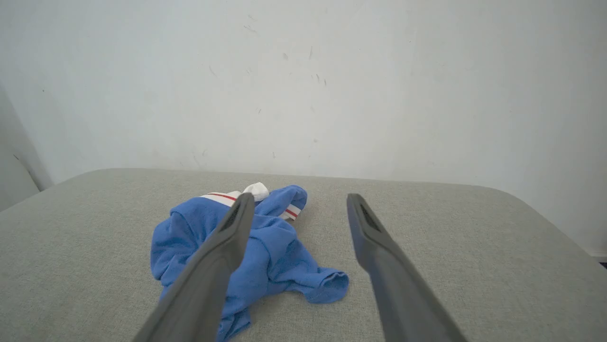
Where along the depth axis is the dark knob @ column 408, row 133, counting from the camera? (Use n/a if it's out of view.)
n/a

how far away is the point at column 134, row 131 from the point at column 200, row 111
26.3 centimetres

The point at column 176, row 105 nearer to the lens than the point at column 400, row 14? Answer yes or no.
no

